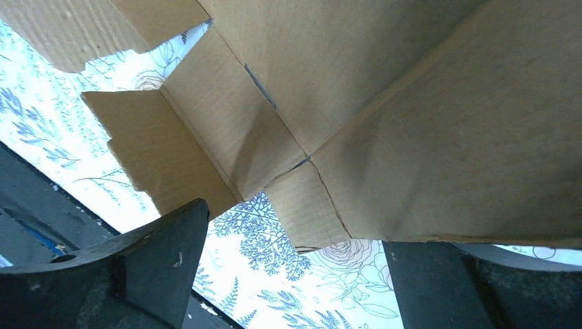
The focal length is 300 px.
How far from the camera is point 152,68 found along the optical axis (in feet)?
0.597

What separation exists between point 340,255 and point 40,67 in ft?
0.811

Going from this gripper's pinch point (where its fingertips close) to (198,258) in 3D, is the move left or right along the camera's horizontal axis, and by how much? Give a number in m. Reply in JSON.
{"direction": "left", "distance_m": 0.042}

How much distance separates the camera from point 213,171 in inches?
6.52

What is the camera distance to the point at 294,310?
200 mm

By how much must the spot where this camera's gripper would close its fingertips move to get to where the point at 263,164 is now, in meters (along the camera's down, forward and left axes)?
(-0.020, 0.010, 0.016)

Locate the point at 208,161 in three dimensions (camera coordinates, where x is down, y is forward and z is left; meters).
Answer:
(-0.004, 0.167, 0.048)

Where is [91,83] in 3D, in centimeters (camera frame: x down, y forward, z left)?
(-5.8, 20.0, 13.8)

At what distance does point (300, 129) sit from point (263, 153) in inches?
1.13

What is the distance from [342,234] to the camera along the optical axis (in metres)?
0.150

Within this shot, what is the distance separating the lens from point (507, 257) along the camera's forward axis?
0.241 ft

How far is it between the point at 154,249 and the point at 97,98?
0.088 m

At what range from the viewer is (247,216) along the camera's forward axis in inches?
7.49

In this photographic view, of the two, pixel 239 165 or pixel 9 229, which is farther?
pixel 9 229

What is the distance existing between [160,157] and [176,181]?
0.014m

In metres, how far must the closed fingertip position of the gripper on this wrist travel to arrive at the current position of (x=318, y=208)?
0.014

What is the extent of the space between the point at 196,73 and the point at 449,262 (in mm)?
148

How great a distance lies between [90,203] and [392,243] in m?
0.231

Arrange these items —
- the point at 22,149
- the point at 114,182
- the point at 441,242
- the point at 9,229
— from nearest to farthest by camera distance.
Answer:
the point at 441,242 → the point at 114,182 → the point at 22,149 → the point at 9,229

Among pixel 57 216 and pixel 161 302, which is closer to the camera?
pixel 161 302

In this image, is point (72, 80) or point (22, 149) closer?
point (72, 80)

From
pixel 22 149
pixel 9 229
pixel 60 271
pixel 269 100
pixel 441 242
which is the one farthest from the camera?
pixel 9 229

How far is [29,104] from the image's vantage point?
226mm

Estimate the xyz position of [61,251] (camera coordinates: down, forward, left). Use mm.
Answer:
(75, 264, 209)

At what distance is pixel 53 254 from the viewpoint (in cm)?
26.3

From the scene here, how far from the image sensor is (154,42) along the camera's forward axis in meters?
0.136

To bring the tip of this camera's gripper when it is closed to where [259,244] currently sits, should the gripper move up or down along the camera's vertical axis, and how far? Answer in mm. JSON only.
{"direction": "down", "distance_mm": 32}
